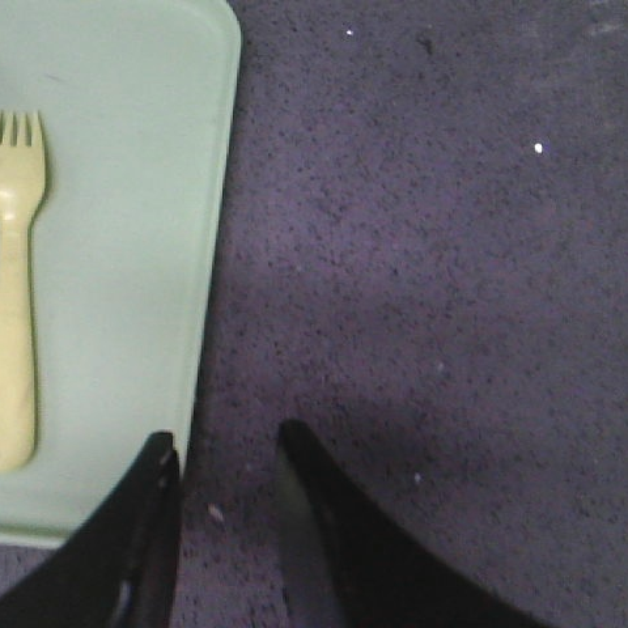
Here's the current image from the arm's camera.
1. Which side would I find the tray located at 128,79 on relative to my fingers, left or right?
left
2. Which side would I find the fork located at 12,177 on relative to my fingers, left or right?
left
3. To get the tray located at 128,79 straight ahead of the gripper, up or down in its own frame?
up
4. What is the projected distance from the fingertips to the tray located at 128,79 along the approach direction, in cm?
22.0 cm
